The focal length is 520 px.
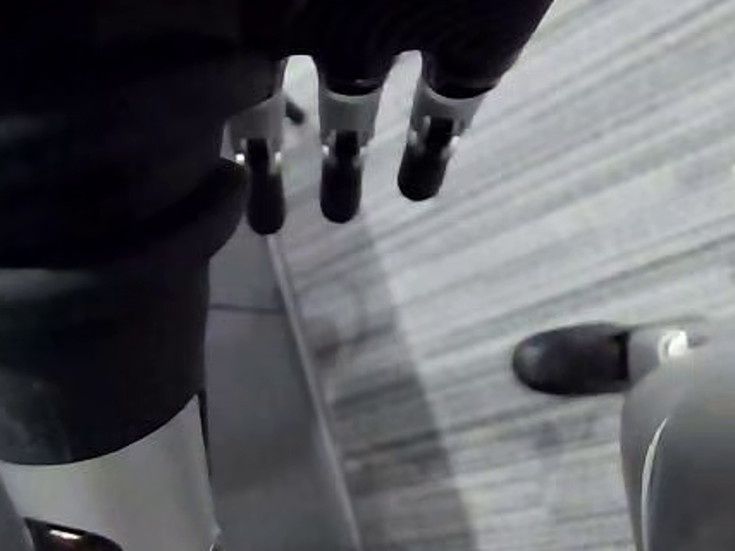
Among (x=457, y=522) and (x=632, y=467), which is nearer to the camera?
(x=632, y=467)

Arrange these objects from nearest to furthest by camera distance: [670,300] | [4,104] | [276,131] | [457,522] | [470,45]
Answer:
1. [4,104]
2. [470,45]
3. [276,131]
4. [670,300]
5. [457,522]

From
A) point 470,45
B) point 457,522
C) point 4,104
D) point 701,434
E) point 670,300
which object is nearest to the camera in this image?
point 4,104

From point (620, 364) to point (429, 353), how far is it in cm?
19.6

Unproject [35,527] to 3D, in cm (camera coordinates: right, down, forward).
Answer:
(-4.5, 3.4, 6.9)

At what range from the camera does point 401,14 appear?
8.0cm

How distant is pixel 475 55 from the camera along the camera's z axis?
9.6cm

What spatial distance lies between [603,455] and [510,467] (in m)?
0.09

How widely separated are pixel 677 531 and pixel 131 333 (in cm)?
16.7

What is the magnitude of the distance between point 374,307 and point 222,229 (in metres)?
0.60

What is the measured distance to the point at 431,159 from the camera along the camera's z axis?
0.483 ft

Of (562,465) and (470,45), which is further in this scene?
(562,465)

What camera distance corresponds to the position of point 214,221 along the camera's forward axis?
6.2 centimetres

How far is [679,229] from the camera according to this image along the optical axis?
52.0 cm

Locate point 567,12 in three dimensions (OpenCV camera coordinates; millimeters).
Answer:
(217, -288, 571)

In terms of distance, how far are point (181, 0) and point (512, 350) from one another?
1.897 feet

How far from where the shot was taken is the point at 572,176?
56.3cm

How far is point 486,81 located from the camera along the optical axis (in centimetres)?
11.0

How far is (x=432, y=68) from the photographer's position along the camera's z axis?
0.11 meters

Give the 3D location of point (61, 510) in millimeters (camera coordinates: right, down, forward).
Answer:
(-40, 31, 67)

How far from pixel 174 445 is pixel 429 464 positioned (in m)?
0.59

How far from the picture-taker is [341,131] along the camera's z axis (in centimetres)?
13.8

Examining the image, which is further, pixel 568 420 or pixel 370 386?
pixel 370 386
